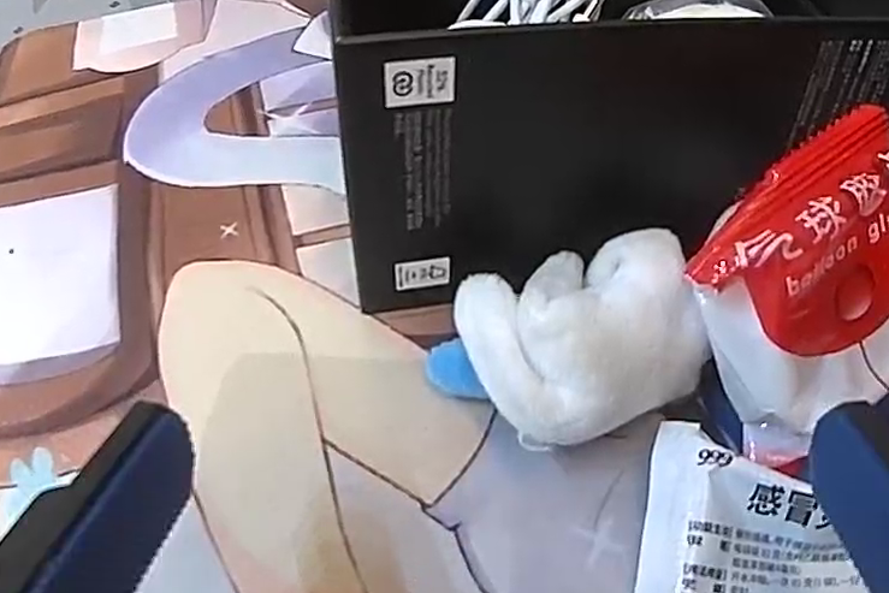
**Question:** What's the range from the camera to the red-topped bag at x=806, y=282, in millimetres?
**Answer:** 131 mm

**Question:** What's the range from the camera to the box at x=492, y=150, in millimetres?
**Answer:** 149 mm

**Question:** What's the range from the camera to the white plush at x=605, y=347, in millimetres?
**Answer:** 138 mm

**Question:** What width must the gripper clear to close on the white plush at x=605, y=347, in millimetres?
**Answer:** 47 mm

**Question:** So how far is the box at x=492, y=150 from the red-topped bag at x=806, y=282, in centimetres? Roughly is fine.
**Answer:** 7 cm

